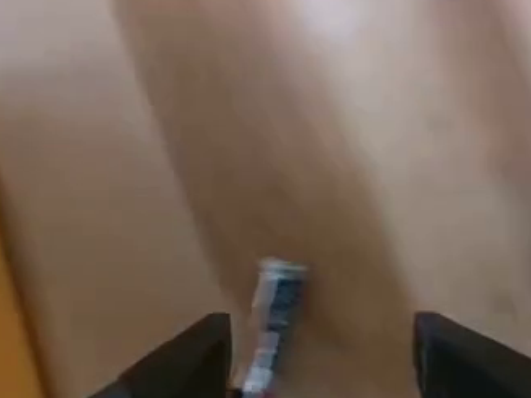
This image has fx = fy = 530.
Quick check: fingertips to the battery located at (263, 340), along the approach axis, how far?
About 1.8 cm.
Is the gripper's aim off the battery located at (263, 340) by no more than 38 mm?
Yes.
